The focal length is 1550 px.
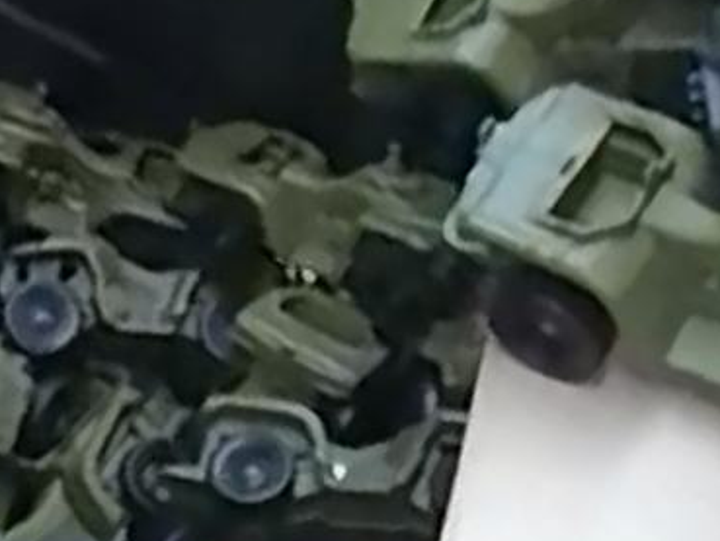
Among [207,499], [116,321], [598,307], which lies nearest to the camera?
[598,307]

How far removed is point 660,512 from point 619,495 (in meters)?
0.015

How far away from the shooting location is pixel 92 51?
36.53 inches

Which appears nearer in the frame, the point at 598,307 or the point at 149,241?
the point at 598,307

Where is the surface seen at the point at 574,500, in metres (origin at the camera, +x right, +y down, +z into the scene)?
(0.073, 0.078, 0.525)

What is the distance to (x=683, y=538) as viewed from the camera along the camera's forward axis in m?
0.506

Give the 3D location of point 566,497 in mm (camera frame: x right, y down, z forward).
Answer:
(71, 77, 527)

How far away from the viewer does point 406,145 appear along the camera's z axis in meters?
0.875

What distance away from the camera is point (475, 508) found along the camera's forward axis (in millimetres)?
525

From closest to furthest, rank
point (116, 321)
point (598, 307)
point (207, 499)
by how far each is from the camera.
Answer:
1. point (598, 307)
2. point (207, 499)
3. point (116, 321)

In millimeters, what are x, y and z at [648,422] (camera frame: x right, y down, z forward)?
(102, 54, 546)

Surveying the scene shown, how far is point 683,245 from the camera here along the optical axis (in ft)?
1.693

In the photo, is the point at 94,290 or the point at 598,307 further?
the point at 94,290

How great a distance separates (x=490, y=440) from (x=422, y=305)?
0.350 meters

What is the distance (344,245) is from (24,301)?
18.3 cm

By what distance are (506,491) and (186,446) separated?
344 millimetres

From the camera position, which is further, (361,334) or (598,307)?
(361,334)

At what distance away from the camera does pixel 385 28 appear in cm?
63.9

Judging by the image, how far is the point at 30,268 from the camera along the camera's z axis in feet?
2.939

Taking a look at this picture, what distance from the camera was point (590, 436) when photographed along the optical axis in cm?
54.5

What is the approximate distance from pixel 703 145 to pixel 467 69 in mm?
122

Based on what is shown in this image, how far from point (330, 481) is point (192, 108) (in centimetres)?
26.4

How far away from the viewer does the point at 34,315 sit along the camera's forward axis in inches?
34.75
